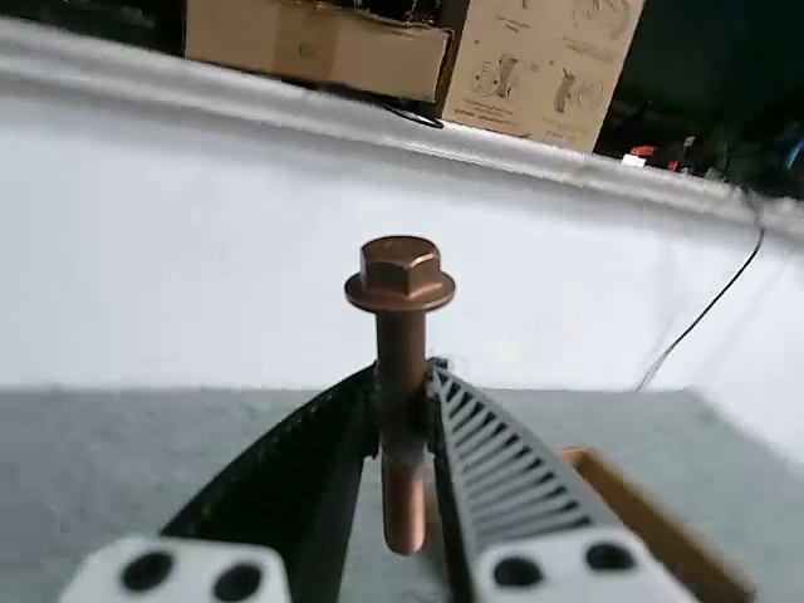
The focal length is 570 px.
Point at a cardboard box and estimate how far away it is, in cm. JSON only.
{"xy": [299, 40], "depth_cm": 40.6}
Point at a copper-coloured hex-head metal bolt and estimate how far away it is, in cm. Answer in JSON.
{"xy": [400, 283], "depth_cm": 10.6}
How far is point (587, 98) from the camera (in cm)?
51.9
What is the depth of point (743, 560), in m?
0.422
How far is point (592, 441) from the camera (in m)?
0.550
